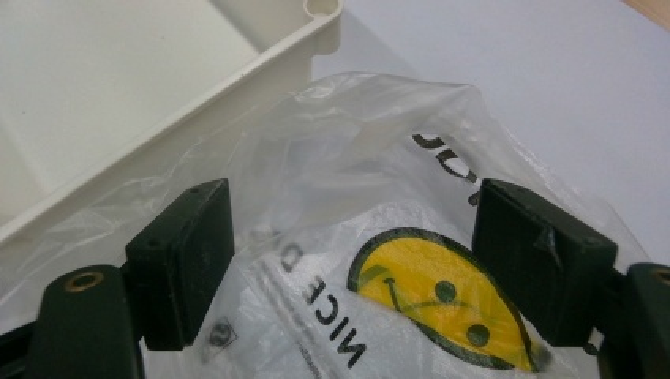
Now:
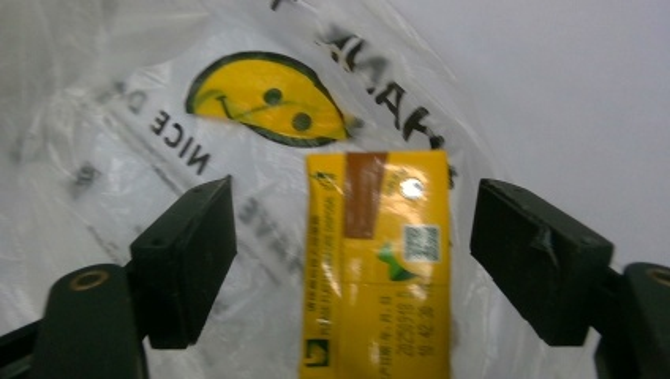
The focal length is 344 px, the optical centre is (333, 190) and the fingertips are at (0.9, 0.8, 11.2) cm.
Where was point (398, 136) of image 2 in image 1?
out of view
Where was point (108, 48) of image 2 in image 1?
[282, 201]
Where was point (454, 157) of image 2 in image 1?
out of view
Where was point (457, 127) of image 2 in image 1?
out of view
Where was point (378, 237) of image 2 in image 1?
out of view
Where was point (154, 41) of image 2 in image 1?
[328, 200]
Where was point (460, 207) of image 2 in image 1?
out of view
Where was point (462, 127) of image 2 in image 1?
out of view
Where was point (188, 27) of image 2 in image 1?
[367, 192]
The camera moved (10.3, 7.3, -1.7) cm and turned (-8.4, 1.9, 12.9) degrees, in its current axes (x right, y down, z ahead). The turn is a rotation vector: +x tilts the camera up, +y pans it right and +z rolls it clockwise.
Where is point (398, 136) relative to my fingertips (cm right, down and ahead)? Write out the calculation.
Same point in image 1: out of view, so can't triangulate
Depth: about 19.0 cm
Right of the camera = (x - centre x) * depth / focal length = (398 - 333) * 19.0 / 344 = 3.6 cm
Down from the camera = (y - centre y) * depth / focal length = (136 - 190) * 19.0 / 344 = -3.0 cm
From the fingertips = (right, down, depth) - fingertips = (3.6, -3.0, 19.0) - (0.9, 0.8, 11.2) = (2.7, -3.8, 7.8) cm
Would the fingertips close on that exact spot? no
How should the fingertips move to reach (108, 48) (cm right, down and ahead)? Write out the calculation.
Same point in image 1: (282, 201)
Lens distortion: small
With the camera's turn undone = (282, 201) rotated by (8.4, -1.9, -12.9) degrees = (268, 163)
Disparity in x = 268 - 108 = 160 px
Pixels from centre = 268 - 333 = -65 px
Depth = (focal length * move right - pixels from centre * move ahead) / disparity = (344 * 10.3 - (-65) * (-1.7)) / 160 = (3543.2 - 110.5) / 160 = 3432.7 / 160 = 21.5 cm
Right of the camera: about -14.3 cm
Down from the camera: about -9.0 cm
From the fingertips = (right, down, depth) - fingertips = (-14.3, -9.0, 21.5) - (0.9, 0.8, 11.2) = (-15.2, -9.8, 10.3) cm
Would the fingertips close on that exact spot? no
